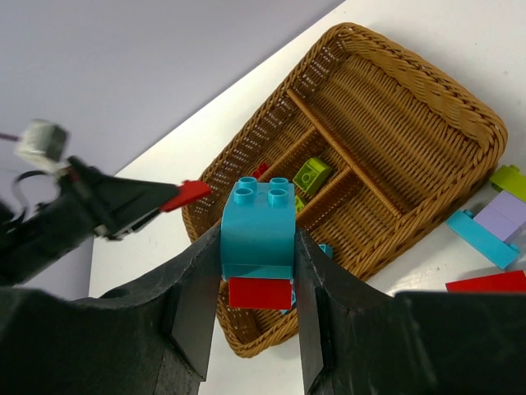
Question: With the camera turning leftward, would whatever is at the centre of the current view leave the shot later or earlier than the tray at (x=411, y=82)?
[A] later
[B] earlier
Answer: A

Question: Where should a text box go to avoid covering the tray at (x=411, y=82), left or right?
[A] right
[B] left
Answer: B

